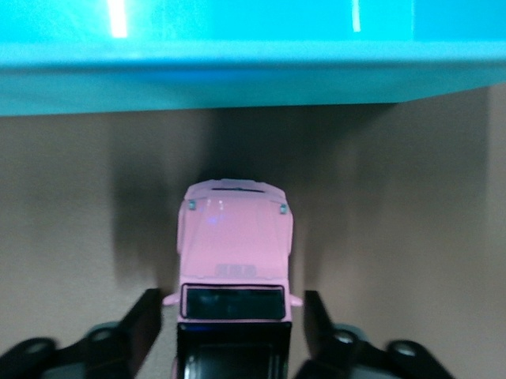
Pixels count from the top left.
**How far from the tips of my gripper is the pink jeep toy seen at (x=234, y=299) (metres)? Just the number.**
0.046

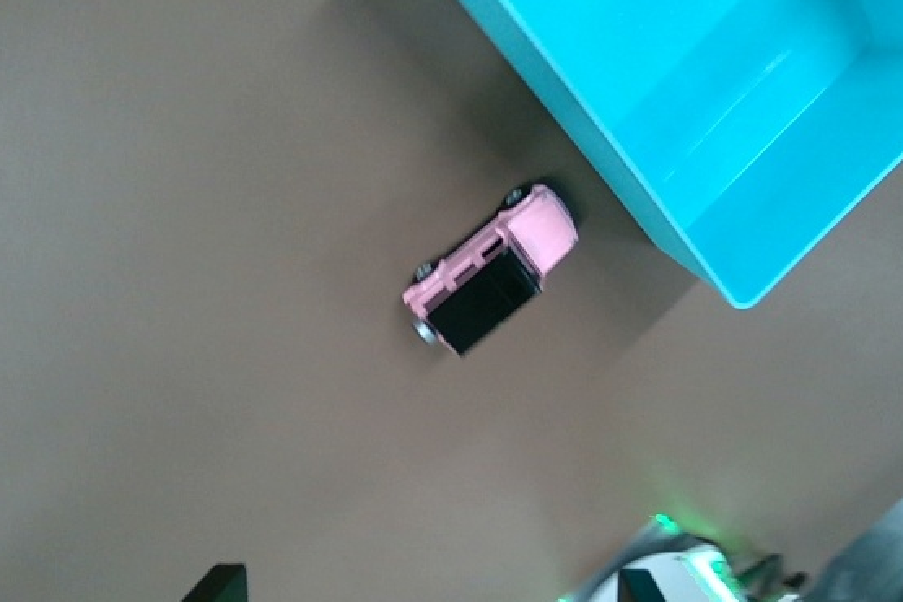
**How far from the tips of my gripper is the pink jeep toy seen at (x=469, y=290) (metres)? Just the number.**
0.273

